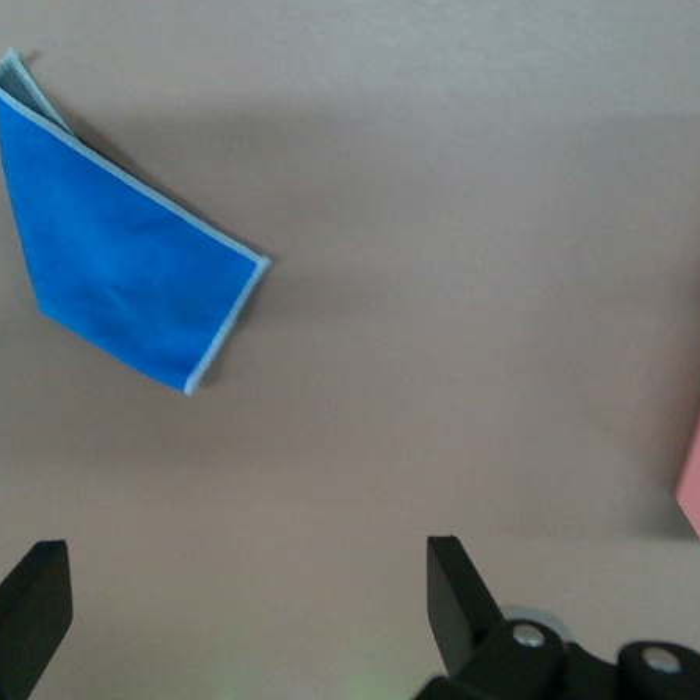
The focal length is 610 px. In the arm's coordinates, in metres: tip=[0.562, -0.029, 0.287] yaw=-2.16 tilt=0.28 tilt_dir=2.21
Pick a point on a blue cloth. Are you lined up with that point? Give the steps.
Blue cloth: at (127, 269)
Going straight down, the gripper lands at: (310, 259)
Offset right in the picture: about -0.130 m
Offset up in the picture: about -0.006 m
Picture right, in the arm's axes = (cos(yaw), sin(yaw)) = (cos(-2.16), sin(-2.16)) = (-0.556, -0.831)
Picture up, in the arm's axes = (-sin(yaw), cos(yaw)) = (0.831, -0.556)
Move = offset right * picture right + offset up * picture up = -0.130 * (-0.556, -0.831) + (-0.006) * (0.831, -0.556) = (0.067, 0.111) m
Goal = tip + move = (0.562, -0.029) + (0.067, 0.111) = (0.629, 0.082) m
Distance to move = sqrt(0.067^2 + 0.111^2) = 0.130 m
Lined up (within 0.02 m)? 0.130 >= 0.02, so no
